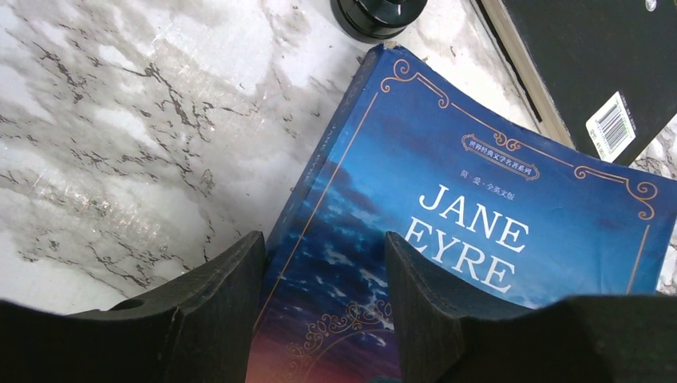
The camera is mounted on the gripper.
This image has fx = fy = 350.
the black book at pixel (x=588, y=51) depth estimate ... 193 mm
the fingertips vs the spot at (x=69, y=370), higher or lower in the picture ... Higher
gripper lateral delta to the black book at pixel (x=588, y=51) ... Right: 148 mm
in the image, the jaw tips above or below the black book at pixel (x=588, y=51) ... Below
